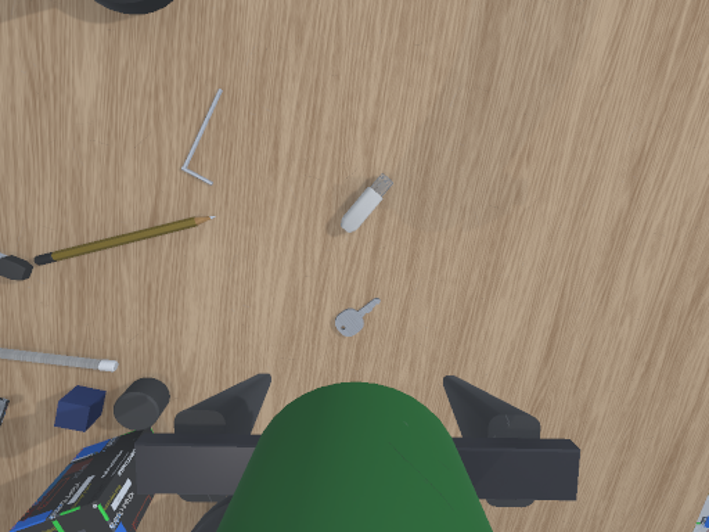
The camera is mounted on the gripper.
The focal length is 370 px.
Q: For pixel (x=326, y=378) and the pencil at (x=121, y=240), how much farther from the camera is the first?
A: Approximately 51 millimeters
Q: Report the point-to-point distance between the plug at (x=366, y=204) and the cylinder at (x=141, y=403).
A: Approximately 243 millimeters
Q: dist the hex key at (x=198, y=139) to the box at (x=93, y=492)?
A: Approximately 267 millimeters
